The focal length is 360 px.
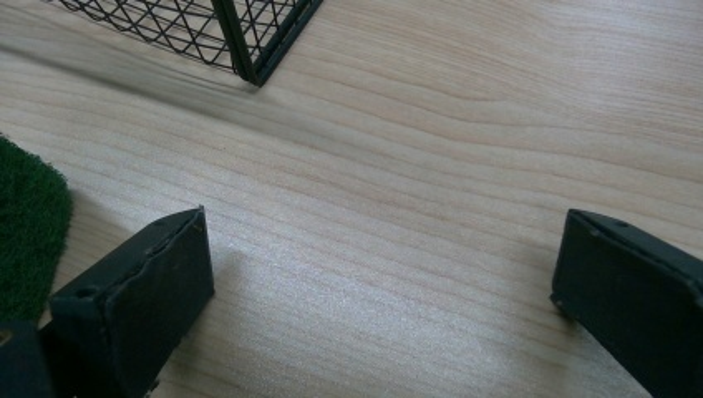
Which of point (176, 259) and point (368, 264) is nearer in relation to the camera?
point (176, 259)

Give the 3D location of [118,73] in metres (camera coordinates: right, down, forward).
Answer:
(-0.087, -0.047, 0.133)

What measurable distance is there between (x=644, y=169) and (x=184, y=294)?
5.32 inches

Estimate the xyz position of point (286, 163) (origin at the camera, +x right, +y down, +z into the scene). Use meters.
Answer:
(-0.021, -0.011, 0.115)

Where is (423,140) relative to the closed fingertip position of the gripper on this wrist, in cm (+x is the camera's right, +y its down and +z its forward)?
(1.5, -2.6, 0.6)

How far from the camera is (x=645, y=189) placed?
0.358 ft

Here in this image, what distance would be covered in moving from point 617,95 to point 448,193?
7.6cm

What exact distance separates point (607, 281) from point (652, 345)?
12 millimetres

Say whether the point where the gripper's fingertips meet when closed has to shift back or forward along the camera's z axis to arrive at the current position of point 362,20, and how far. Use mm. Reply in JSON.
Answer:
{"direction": "forward", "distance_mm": 33}

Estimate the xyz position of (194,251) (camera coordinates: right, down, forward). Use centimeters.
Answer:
(-3.3, 1.1, 7.7)

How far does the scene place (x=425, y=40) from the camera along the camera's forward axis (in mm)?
140

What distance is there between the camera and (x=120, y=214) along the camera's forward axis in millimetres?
107

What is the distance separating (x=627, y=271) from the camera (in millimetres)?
65

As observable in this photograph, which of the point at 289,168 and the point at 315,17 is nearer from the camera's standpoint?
the point at 289,168

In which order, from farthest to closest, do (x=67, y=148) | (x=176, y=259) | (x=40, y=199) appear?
1. (x=67, y=148)
2. (x=40, y=199)
3. (x=176, y=259)

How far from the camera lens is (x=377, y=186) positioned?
111 millimetres

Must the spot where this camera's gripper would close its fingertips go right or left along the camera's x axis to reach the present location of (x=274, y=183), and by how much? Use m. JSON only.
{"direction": "left", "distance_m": 0.032}

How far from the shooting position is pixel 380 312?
9.4 centimetres

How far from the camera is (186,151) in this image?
117mm

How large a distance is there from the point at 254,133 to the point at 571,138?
0.105 metres

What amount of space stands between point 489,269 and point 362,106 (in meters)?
0.067

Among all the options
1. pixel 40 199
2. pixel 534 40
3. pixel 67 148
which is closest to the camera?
pixel 40 199

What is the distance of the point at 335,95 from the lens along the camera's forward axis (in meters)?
0.127

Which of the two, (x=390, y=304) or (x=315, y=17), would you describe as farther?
(x=315, y=17)

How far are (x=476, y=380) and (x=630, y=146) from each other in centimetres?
9.1

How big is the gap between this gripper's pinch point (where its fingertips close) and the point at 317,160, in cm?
2.7

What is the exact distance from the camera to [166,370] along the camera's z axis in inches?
3.47
